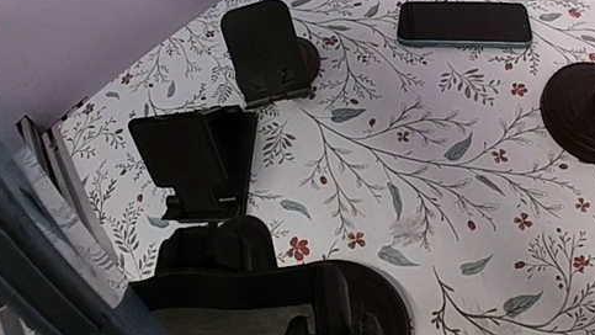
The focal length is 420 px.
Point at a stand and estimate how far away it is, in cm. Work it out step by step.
Location: (275, 63)
Endpoints: (258, 2), (286, 98)
Apparent size = sqrt((286 - 258)^2 + (98 - 2)^2) = 100 px
Actual size: about 9.9 cm
Distance from the camera = focal length * actual size / apparent size = 420 * 9.9 / 100 = 41.6 cm
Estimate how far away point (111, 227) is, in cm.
36.3
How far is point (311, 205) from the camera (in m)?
0.34
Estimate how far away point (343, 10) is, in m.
0.49
